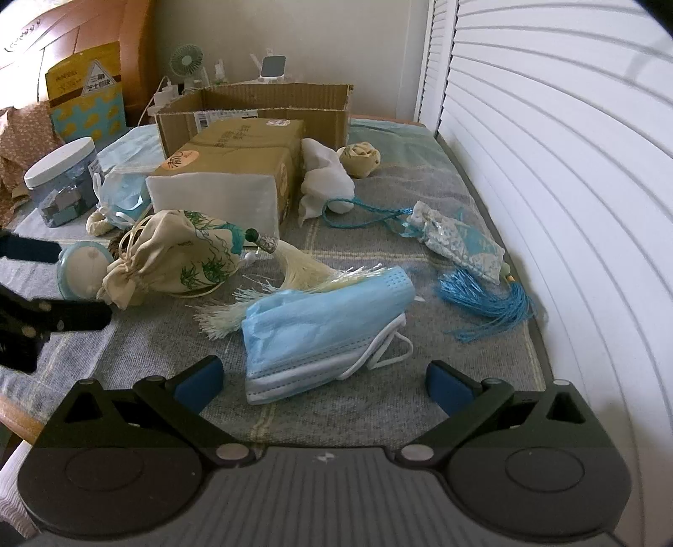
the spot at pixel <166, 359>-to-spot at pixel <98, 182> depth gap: 49 millimetres
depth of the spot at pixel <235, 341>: 164 millimetres
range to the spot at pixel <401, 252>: 219 millimetres
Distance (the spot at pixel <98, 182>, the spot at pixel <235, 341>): 187 millimetres
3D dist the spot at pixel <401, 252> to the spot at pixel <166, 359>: 168 millimetres
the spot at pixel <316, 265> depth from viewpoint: 189 millimetres
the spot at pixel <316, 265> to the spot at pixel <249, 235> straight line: 44 millimetres
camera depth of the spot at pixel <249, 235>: 177 millimetres
